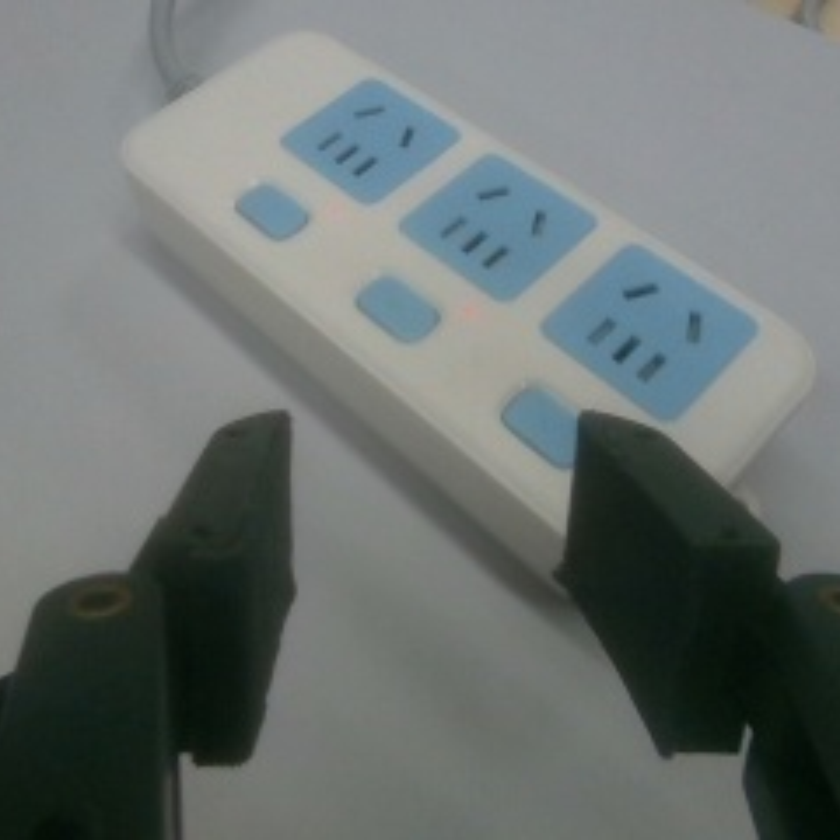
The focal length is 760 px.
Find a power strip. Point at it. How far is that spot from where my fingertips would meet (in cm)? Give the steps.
Where the fingertips would meet: at (426, 464), depth ≈ 11.2 cm
Power strip: at (467, 316), depth ≈ 16.5 cm
Ahead = object depth - fingertip depth = 16.5 - 11.2 = 5.3 cm
Right of the fingertips ≈ 1.3 cm
Down from the fingertips ≈ -2.9 cm
Total distance = √(ahead² + right² + down²) = √(5.3² + 1.3² + (-2.9)²) = 6.2 cm
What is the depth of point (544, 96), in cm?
24.0
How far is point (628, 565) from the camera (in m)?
0.08
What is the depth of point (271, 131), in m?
0.20
